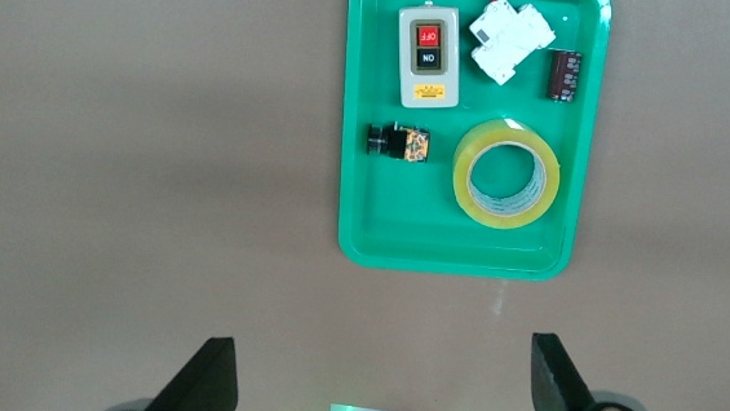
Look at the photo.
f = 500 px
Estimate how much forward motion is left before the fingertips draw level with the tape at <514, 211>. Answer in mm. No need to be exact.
373
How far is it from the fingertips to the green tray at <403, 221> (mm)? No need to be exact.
423
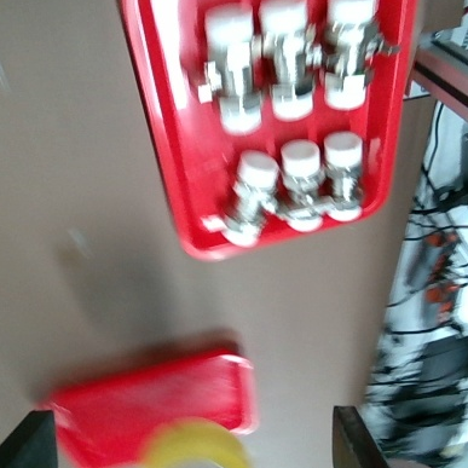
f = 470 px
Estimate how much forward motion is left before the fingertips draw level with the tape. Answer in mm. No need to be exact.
172
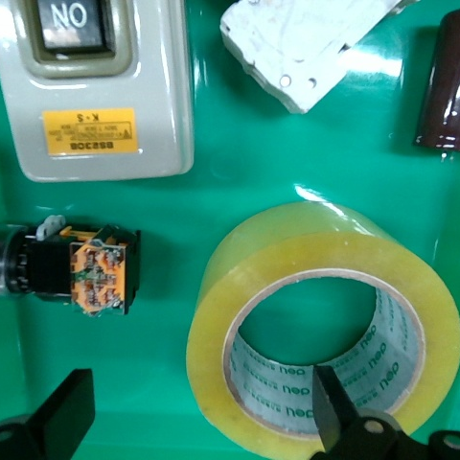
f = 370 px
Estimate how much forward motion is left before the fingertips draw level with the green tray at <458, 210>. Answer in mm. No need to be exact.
15
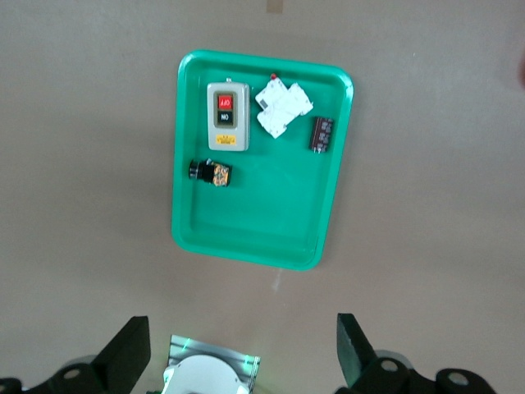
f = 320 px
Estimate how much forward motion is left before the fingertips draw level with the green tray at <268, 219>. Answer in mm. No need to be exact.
393
